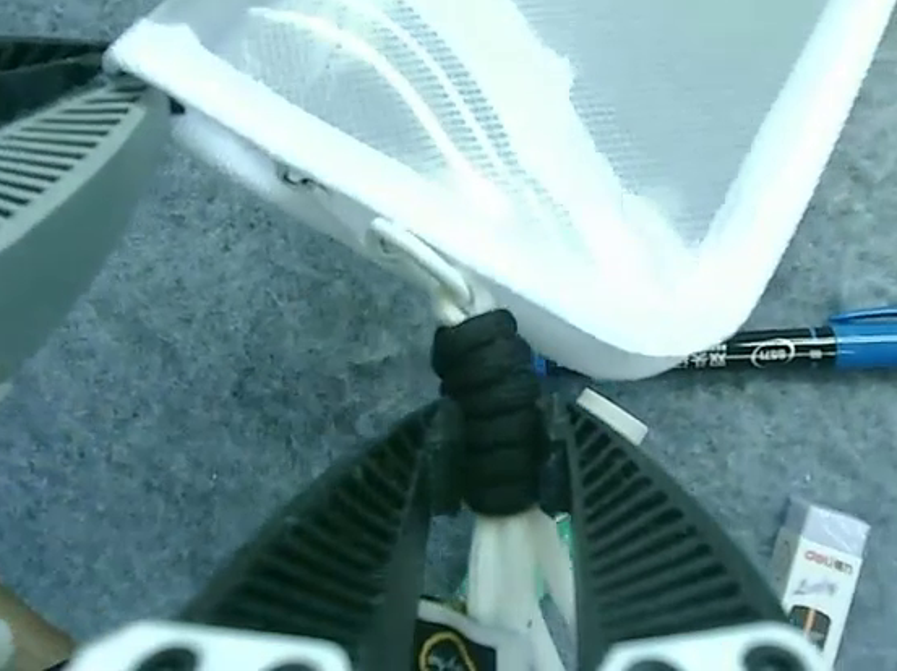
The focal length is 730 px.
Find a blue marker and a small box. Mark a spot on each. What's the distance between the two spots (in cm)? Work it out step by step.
Blue marker: pixel (842, 342), depth ≈ 19.0 cm
Small box: pixel (813, 571), depth ≈ 17.6 cm
Gap in the image plane ≈ 5.5 cm
Depth gap = 19.0 - 17.6 = 1.4 cm
Total distance = √(gap in the image plane² + depth gap²) = √(5.5² + 1.4²) = 5.7 cm
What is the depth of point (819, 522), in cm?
17.8
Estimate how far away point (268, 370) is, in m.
0.21
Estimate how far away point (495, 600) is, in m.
0.13
